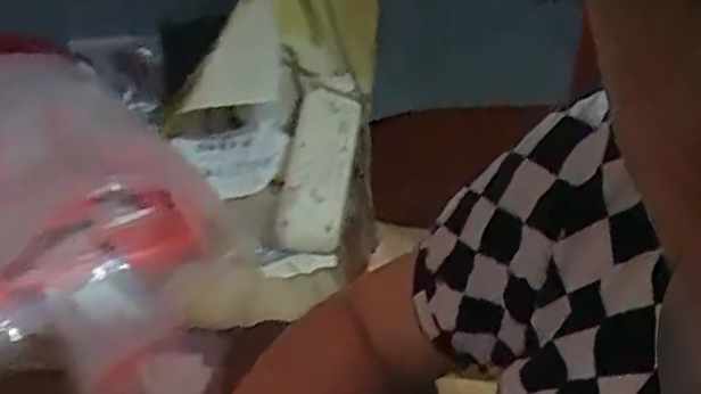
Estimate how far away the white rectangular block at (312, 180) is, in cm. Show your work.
Edges: (332, 92), (303, 251)
Physical size ≈ 15.8 cm
Size in pixels = √((332 − 303)² + (251 − 92)²) = 162 px
Focal length ≈ 680 px
Distance = focal length × physical size ÷ size in pixels = 680 × 15.8 ÷ 162 = 66.3 cm
